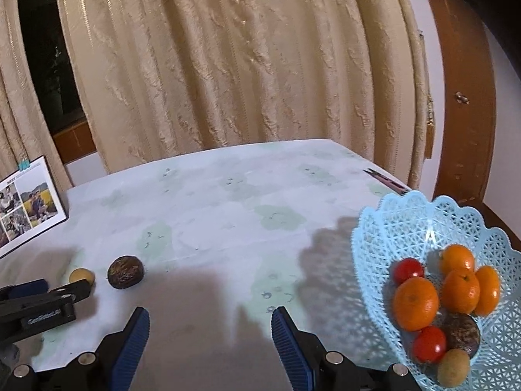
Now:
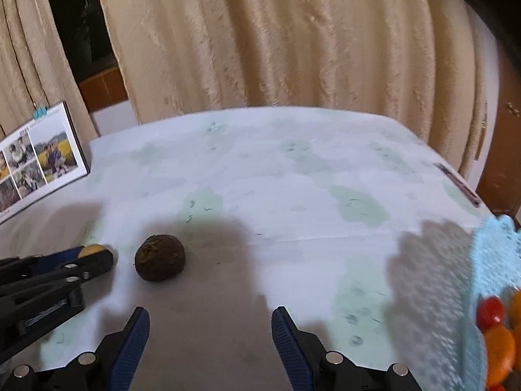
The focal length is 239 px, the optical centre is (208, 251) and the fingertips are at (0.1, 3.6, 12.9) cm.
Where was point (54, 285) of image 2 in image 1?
[51, 299]
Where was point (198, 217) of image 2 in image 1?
[153, 243]
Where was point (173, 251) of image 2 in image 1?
[134, 266]
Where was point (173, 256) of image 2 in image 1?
[134, 269]
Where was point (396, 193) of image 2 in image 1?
[316, 202]
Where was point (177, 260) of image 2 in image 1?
[137, 272]
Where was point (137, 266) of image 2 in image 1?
[109, 278]
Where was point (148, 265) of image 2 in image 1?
[117, 276]
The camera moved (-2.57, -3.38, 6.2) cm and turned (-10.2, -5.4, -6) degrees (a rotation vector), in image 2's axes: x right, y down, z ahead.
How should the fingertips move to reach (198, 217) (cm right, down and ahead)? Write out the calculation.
Same point in image 1: (153, 243)
Lens distortion: small
Corrected for the turn = (153, 243) rotated by (10.2, 5.4, 6) degrees = (179, 196)
Parallax in y = 196 - 217 = -21 px
Pixels from centre = 196 - 251 = -55 px
Depth = (focal length * move down - pixels from centre * move ahead) / parallax = (239 * (-3.38) - (-55) * 6.2) / (-21) = (-807.82 - (-341)) / (-21) = -466.82 / (-21) = 22.2 cm
Right of the camera = (x - centre x) * depth / focal length = (198 - 208) * 22.2 / 239 = -0.9 cm
Down from the camera = (y - centre y) * depth / focal length = (217 - 251) * 22.2 / 239 = -3.2 cm
From the fingertips = (right, down, depth) - fingertips = (-0.9, -3.2, 22.2) - (0.1, 3.6, 12.9) = (-1.0, -6.8, 9.3) cm
Would the fingertips close on that exact spot? no
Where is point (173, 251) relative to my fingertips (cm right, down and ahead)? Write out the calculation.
Same point in image 1: (134, 266)
Lens distortion: small
Corrected for the turn = (134, 266) rotated by (10.2, 5.4, 6) degrees = (159, 217)
Parallax in y = 217 - 251 = -34 px
Pixels from centre = 217 - 251 = -34 px
Depth = (focal length * move down - pixels from centre * move ahead) / parallax = (239 * (-3.38) - (-34) * 6.2) / (-34) = (-807.82 - (-210.8)) / (-34) = -597.02 / (-34) = 17.6 cm
Right of the camera = (x - centre x) * depth / focal length = (173 - 208) * 17.6 / 239 = -2.6 cm
Down from the camera = (y - centre y) * depth / focal length = (251 - 251) * 17.6 / 239 = 0.0 cm
From the fingertips = (right, down, depth) - fingertips = (-2.6, 0.0, 17.6) - (0.1, 3.6, 12.9) = (-2.7, -3.6, 4.7) cm
Would the fingertips close on that exact spot? no
